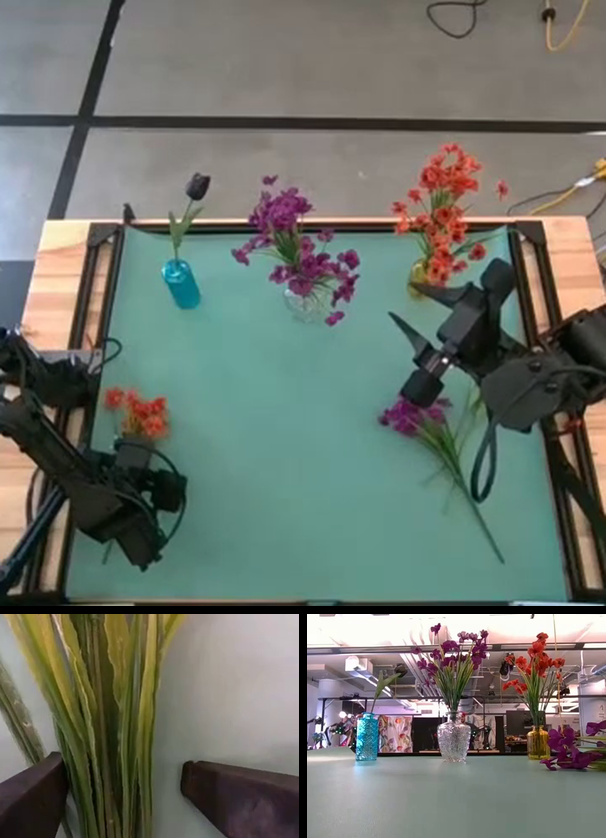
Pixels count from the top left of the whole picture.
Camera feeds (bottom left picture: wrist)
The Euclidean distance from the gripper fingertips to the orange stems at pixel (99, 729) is 3 centimeters.
